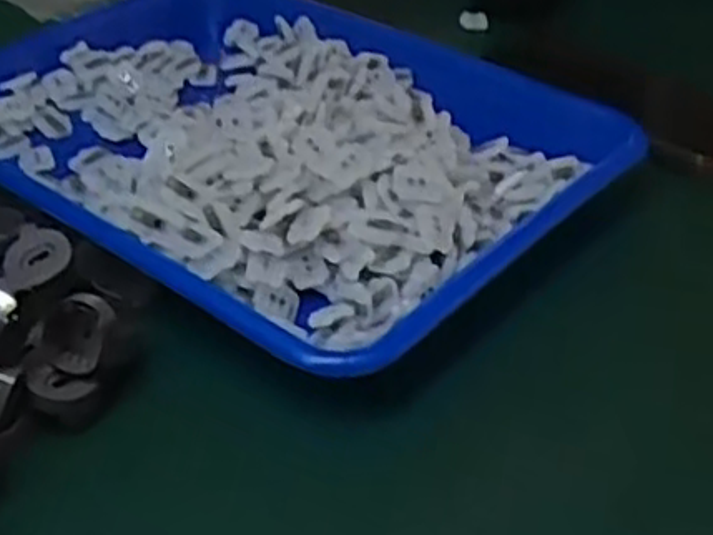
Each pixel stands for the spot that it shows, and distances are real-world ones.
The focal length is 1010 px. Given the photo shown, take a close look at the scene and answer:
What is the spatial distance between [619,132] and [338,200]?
0.15m

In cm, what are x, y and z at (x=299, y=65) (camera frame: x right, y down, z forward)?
(-3.3, -11.7, 58.8)

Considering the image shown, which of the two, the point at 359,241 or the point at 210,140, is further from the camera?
the point at 210,140

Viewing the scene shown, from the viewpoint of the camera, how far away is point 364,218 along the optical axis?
0.43 meters

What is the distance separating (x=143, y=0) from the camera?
66.7 centimetres

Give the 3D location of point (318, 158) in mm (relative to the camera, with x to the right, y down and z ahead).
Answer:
(-17, -48, 449)

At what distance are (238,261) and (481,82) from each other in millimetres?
206

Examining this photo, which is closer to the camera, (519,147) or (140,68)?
(519,147)

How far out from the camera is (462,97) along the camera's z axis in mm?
559

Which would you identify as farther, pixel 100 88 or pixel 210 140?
pixel 100 88

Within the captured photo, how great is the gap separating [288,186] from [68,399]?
13.0 centimetres

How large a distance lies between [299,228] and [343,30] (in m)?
0.21

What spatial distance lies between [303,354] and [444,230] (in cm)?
9.2

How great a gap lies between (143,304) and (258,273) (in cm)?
5.5

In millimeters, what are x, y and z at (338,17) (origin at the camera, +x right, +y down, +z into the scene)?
(-11, -150, 609)

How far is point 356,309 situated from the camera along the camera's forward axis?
1.355 feet

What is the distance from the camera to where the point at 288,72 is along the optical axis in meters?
0.58

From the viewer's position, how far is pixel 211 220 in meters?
0.42

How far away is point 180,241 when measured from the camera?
16.54 inches

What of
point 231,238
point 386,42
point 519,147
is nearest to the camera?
point 231,238

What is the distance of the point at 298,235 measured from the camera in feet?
1.40

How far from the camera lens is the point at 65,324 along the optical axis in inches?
15.02

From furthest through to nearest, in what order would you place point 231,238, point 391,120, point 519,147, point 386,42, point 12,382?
point 386,42 > point 519,147 > point 391,120 > point 231,238 > point 12,382
